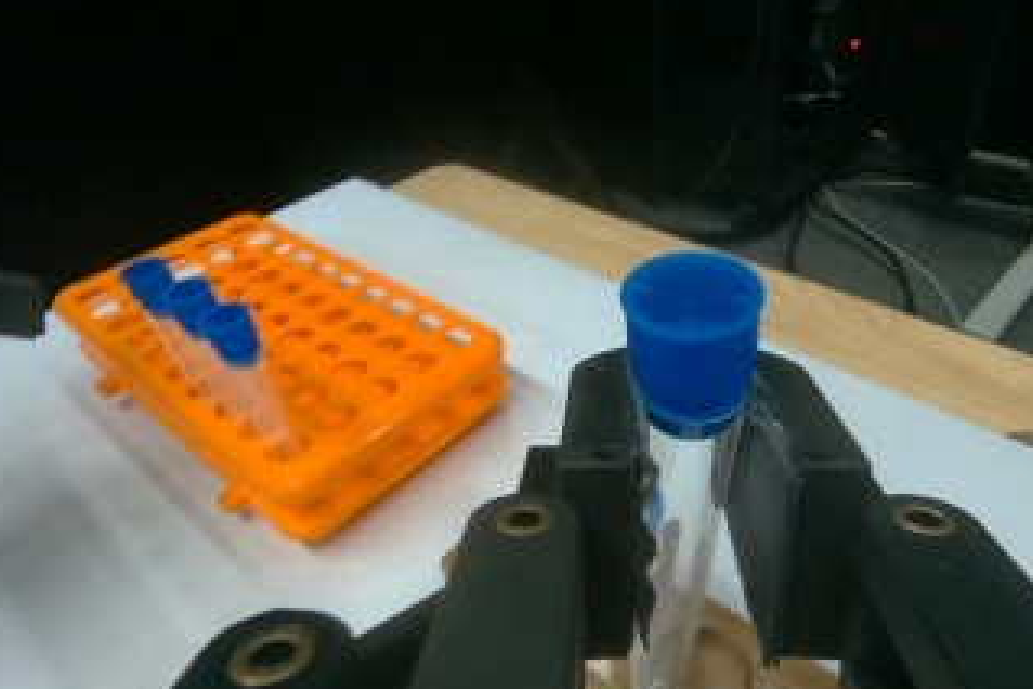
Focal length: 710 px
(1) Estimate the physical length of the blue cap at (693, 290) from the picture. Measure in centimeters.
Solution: About 2.0 cm.
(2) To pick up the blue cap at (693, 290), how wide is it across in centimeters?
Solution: About 1.2 cm.
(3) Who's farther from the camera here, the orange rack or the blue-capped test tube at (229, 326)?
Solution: The orange rack.
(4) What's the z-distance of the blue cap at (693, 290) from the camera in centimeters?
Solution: About 7.1 cm.
